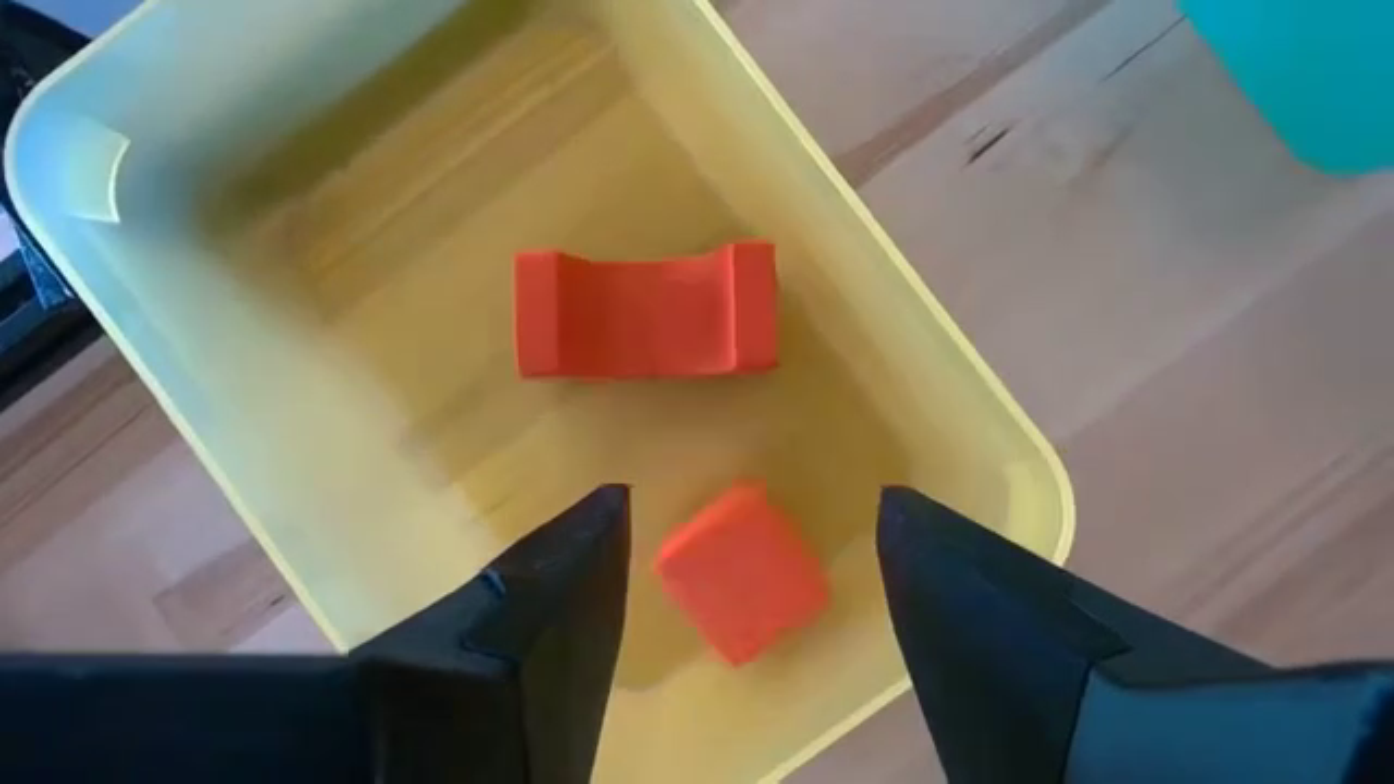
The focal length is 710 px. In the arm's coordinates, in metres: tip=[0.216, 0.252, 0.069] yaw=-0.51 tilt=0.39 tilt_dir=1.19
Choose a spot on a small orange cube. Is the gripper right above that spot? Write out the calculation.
Small orange cube: at (737, 567)
Spot straight below the gripper: (757, 481)
Offset right in the image ≈ -0.005 m
Offset up in the image ≈ -0.019 m
Image right, in the arm's axes = (cos(yaw), sin(yaw)) = (cos(-0.51), sin(-0.51)) = (0.873, -0.488)
Image up, in the arm's axes = (-sin(yaw), cos(yaw)) = (0.488, 0.873)
Move = offset right × image right + offset up × image up = -0.005 × (0.873, -0.488) + (-0.019) × (0.488, 0.873) = (-0.014, -0.014) m
Target = tip + move = (0.216, 0.252) + (-0.014, -0.014) = (0.202, 0.238) m
Length of the move = √((-0.014)² + (-0.014)²) = 0.01980 m
Lined up (within 0.02 m)? 0.01980 < 0.02, so yes
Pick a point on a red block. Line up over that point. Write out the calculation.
Red block: at (617, 319)
Spot straight below the gripper: (757, 481)
Offset right in the image ≈ -0.033 m
Offset up in the image ≈ 0.041 m
Image right, in the arm's axes = (cos(yaw), sin(yaw)) = (cos(-0.51), sin(-0.51)) = (0.873, -0.488)
Image up, in the arm's axes = (-sin(yaw), cos(yaw)) = (0.488, 0.873)
Move = offset right × image right + offset up × image up = -0.033 × (0.873, -0.488) + 0.041 × (0.488, 0.873) = (-0.009, 0.052) m
Target = tip + move = (0.216, 0.252) + (-0.009, 0.052) = (0.207, 0.304) m
Length of the move = √((-0.009)² + 0.052²) = 0.053 m
Lined up before the move (within 0.02 m)? 0.053 ≥ 0.02, so no
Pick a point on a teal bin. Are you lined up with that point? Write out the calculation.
Teal bin: at (1303, 51)
Spot straight below the gripper: (757, 481)
Offset right in the image ≈ 0.129 m
Offset up in the image ≈ 0.102 m
Image right, in the arm's axes = (cos(yaw), sin(yaw)) = (cos(-0.51), sin(-0.51)) = (0.873, -0.488)
Image up, in the arm's axes = (-sin(yaw), cos(yaw)) = (0.488, 0.873)
Move = offset right × image right + offset up × image up = 0.129 × (0.873, -0.488) + 0.102 × (0.488, 0.873) = (0.162, 0.026) m
Target = tip + move = (0.216, 0.252) + (0.162, 0.026) = (0.378, 0.278) m
Length of the move = √(0.162² + 0.026²) = 0.164 m
Lined up (within 0.02 m)? 0.164 ≥ 0.02, so no
